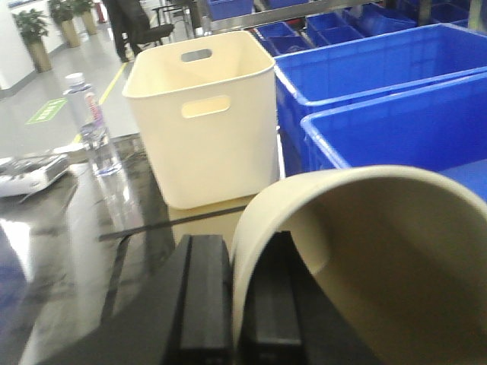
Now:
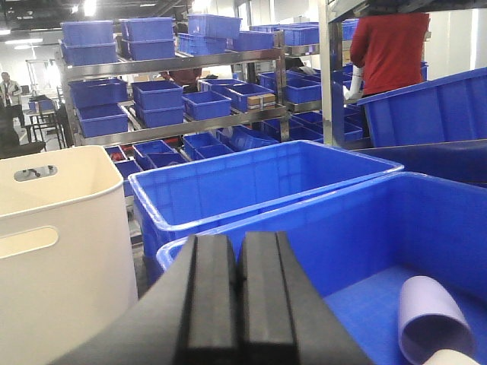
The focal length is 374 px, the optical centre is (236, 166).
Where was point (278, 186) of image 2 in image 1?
[408, 72]
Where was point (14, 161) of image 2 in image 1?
[178, 45]
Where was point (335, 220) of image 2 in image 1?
[462, 104]
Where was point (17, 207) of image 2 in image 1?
[183, 83]
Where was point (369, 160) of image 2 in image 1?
out of view
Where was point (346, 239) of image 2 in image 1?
[470, 122]
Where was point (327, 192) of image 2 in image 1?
[459, 77]
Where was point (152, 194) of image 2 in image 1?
[289, 76]
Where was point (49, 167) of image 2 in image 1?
[206, 50]
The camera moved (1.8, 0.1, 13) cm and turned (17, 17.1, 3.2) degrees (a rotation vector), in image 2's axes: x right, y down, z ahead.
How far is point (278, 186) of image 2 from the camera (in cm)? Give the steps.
In image 1: (408, 72)
Lens distortion: small
Without the rotation = (408, 72) rotated by (-17, -17.1, -3.2) degrees = (280, 183)
Disparity in y = 183 - 186 = -3 px, too small to triangulate
Depth by eye ≈ 88.8 cm
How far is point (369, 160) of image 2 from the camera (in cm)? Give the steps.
In image 1: out of view, so can't triangulate
Depth by eye ≈ 69.6 cm
